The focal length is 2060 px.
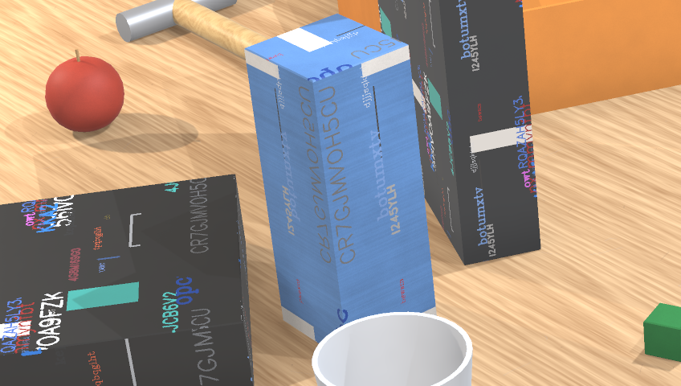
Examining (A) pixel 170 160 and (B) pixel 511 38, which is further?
(A) pixel 170 160

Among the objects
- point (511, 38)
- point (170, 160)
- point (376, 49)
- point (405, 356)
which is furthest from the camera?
point (170, 160)

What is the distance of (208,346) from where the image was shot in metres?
1.253

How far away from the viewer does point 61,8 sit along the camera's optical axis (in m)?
1.894

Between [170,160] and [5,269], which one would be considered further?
[170,160]

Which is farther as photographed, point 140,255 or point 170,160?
point 170,160

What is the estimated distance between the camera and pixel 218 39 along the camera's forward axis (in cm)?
175.0

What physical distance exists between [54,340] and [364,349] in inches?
8.97

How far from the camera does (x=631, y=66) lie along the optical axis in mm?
1585

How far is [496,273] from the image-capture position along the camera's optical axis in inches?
54.14

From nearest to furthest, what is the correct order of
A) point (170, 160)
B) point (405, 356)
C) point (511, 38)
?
point (405, 356)
point (511, 38)
point (170, 160)

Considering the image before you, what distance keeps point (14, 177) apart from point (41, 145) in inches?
2.17

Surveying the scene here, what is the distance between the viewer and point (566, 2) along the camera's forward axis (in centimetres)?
155.1

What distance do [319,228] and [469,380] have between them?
0.216m

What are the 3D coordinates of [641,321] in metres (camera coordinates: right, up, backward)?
(0.190, -0.081, -1.301)

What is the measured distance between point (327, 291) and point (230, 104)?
1.343ft

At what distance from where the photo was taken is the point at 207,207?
138.6 centimetres

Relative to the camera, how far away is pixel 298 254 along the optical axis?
1.298 metres

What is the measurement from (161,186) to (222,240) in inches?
3.90

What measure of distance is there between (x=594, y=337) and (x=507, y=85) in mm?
174

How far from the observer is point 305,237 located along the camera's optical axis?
50.48 inches

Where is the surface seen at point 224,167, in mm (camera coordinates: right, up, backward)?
(-88, 19, -1562)

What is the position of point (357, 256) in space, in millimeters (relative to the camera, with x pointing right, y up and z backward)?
(11, -39, -1269)
